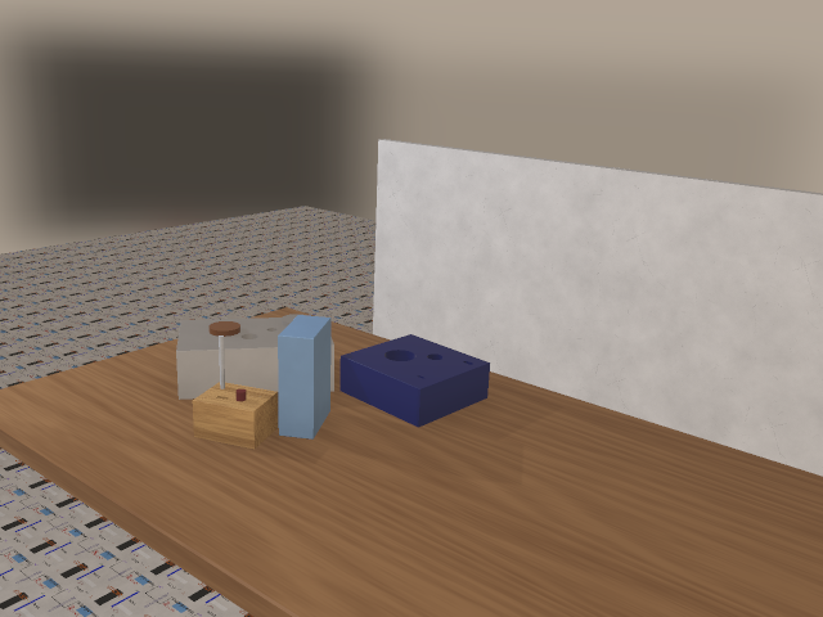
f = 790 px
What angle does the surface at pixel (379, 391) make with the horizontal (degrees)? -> 90
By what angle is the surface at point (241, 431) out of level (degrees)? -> 90
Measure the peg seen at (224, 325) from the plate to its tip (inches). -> 0.3
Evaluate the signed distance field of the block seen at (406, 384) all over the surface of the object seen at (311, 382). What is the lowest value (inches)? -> 2.1
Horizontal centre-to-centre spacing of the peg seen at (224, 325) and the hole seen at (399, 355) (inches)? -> 9.7
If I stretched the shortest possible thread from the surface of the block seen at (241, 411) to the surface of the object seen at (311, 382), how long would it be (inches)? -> 0.3
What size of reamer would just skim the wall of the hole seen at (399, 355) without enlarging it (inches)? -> 1.7
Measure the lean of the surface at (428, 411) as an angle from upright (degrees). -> 0
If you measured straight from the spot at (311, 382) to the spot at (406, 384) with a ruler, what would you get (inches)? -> 5.1
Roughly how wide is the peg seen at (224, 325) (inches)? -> 1.7
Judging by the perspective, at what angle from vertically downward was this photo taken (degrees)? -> 72
